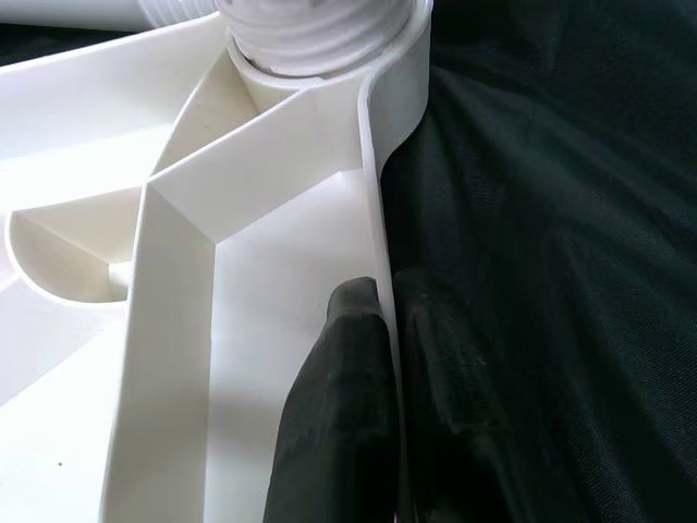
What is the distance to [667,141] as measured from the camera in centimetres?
11.8

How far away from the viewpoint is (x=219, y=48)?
143 millimetres

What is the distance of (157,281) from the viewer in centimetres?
11.1

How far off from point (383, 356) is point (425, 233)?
0.191 ft

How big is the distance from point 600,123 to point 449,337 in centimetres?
9.3

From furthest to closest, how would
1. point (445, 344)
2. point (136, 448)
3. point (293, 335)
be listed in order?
1. point (293, 335)
2. point (136, 448)
3. point (445, 344)

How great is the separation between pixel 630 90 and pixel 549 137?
27 millimetres

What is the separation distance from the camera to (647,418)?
0.300 ft

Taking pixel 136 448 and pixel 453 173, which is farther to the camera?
pixel 453 173

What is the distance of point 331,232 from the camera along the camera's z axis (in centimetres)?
13.5

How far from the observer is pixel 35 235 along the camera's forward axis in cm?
13.0

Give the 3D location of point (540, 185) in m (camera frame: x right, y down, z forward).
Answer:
(0.050, -0.020, 0.118)

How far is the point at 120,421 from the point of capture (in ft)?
0.290

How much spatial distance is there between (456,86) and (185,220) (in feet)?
0.295

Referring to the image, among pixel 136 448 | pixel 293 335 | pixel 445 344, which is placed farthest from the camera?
pixel 293 335

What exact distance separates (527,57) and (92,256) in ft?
0.501

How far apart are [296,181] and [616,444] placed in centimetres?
10.5

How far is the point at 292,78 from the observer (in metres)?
0.113

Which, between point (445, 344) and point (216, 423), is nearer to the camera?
point (445, 344)

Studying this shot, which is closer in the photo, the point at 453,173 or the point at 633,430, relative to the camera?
the point at 633,430

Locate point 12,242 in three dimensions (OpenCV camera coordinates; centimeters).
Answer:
(-9.6, -0.5, 12.4)

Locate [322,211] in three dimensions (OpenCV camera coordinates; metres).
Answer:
(-0.009, -0.015, 0.139)

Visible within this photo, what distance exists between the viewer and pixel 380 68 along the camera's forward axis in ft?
0.372
